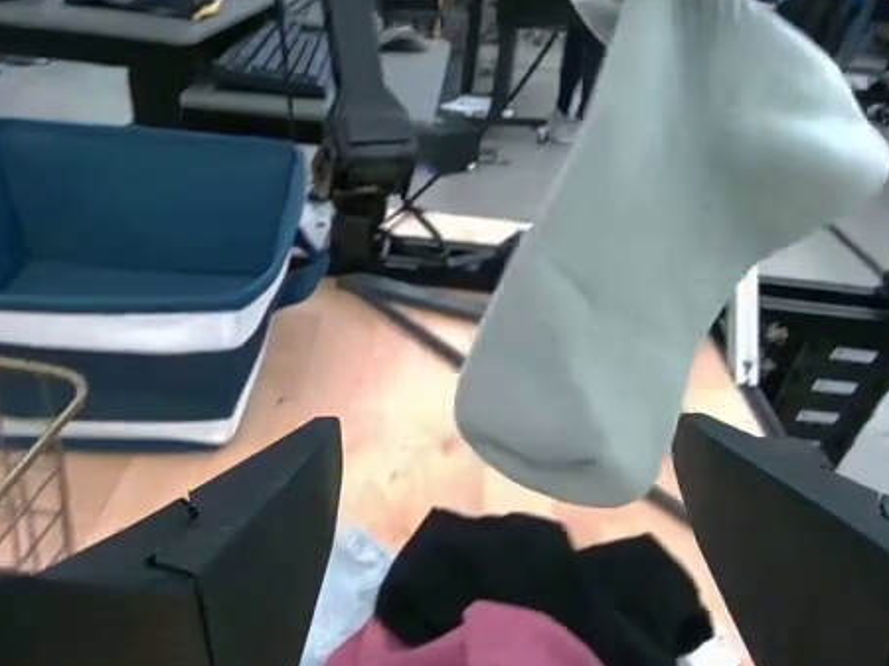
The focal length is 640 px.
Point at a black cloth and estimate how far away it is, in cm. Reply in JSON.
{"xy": [613, 587], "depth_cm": 31.9}
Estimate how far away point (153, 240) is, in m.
0.593
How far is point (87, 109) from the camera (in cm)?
324.0
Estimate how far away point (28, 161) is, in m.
0.558
